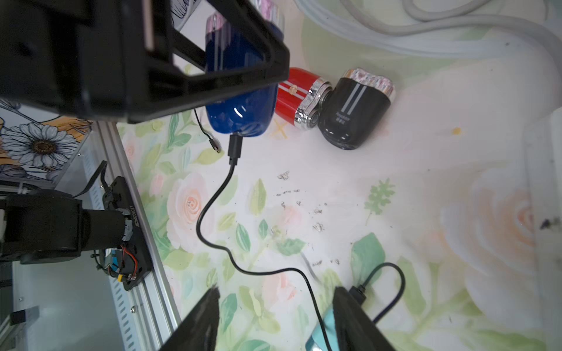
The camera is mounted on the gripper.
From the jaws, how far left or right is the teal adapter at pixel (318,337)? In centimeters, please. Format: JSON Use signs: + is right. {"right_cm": 4.2}
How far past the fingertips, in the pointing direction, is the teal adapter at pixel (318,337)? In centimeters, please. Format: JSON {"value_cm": 5.3}
